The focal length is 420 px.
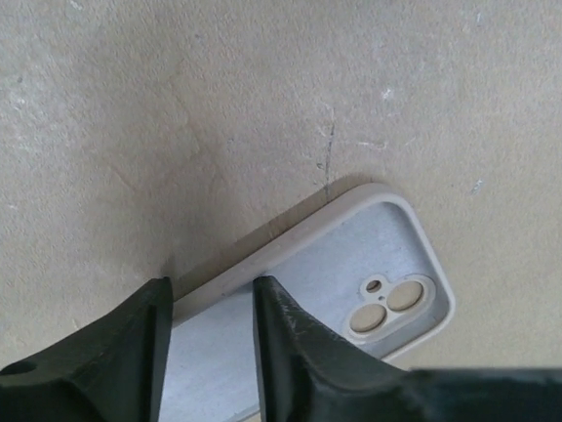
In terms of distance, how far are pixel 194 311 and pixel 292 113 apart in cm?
8.0

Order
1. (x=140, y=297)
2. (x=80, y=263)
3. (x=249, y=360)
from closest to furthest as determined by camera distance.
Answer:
(x=140, y=297)
(x=80, y=263)
(x=249, y=360)

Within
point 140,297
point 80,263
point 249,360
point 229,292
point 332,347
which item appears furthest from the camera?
point 249,360

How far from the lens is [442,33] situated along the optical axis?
0.13 m

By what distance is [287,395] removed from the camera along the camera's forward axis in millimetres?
75

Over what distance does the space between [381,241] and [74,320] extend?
0.12m

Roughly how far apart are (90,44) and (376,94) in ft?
0.28

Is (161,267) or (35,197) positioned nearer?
(35,197)

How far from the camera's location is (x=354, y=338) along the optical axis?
0.19 m

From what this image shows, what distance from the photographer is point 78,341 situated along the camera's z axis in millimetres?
83

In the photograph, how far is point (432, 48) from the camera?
132 mm

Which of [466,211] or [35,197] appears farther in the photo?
[466,211]

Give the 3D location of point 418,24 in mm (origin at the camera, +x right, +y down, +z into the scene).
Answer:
(40, -54, 128)

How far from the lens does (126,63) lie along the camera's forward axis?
0.367 ft

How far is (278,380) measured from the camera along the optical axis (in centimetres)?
8.7

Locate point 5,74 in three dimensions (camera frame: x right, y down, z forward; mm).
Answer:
(-74, -37, 105)

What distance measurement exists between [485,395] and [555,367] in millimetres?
237

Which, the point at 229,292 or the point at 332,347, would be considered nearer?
the point at 332,347

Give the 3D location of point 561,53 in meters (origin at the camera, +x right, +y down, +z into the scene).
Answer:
(0.089, -0.050, 0.144)

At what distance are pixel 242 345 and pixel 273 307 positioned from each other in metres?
0.07

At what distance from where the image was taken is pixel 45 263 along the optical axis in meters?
0.13

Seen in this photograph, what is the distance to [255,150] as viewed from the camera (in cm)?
13.3
